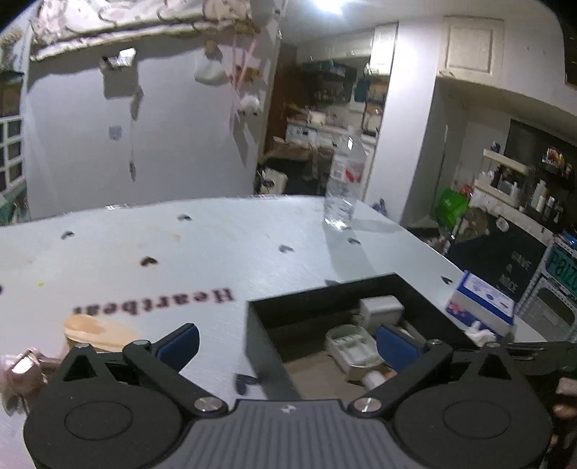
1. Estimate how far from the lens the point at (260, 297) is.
13.8 in.
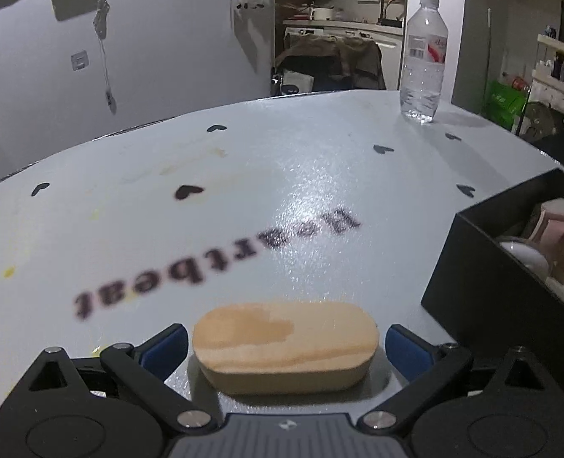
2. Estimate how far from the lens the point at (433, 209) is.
10.3 in.
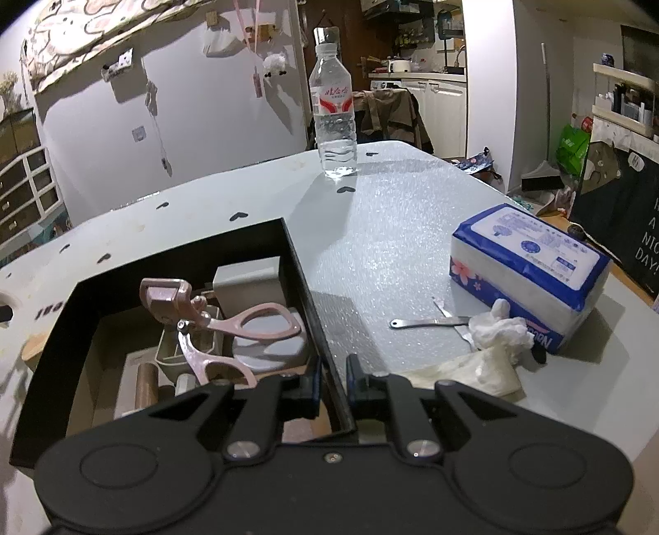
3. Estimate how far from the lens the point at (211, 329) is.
7.3 in.
